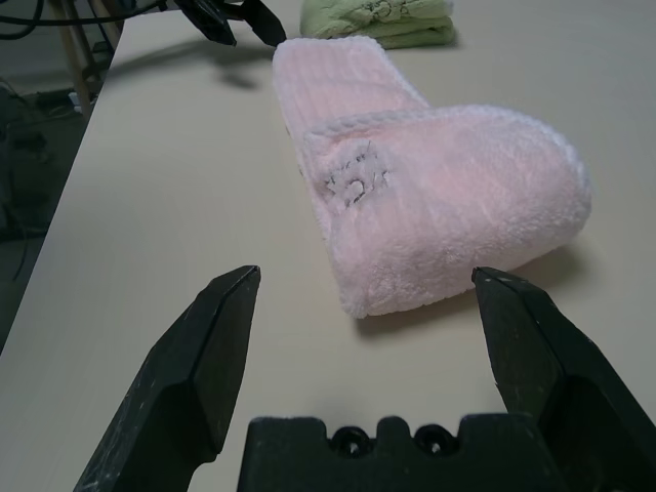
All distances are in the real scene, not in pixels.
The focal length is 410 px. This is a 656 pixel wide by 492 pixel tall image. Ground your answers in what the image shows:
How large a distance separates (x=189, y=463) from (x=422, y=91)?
34.6cm

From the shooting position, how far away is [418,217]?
14.0cm

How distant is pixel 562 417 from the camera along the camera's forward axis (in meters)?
0.079

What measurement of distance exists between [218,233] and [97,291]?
0.068 metres

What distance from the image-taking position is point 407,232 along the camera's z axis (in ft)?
0.455

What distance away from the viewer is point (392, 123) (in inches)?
7.66

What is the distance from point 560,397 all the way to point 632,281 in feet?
0.544

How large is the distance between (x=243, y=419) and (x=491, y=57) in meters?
0.413

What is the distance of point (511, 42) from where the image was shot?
1.435 feet

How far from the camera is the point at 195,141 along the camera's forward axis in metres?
0.304

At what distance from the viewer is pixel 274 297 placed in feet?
0.652

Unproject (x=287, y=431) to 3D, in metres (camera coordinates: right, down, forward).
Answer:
(-0.006, 0.029, 0.064)

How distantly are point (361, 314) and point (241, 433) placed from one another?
0.215ft

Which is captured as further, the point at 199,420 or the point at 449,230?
the point at 449,230

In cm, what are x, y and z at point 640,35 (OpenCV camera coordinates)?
(34.9, -23.3, 44.4)

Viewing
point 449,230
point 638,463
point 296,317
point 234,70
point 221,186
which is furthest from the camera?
point 234,70

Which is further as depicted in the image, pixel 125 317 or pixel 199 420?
pixel 125 317

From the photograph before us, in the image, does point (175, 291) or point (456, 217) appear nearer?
point (456, 217)

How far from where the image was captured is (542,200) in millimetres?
139

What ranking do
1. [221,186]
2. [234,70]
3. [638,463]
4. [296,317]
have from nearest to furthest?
1. [638,463]
2. [296,317]
3. [221,186]
4. [234,70]

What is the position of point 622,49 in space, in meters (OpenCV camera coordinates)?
(0.310, -0.204, 0.416)

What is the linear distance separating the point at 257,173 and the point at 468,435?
0.235 meters

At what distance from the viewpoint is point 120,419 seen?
69mm
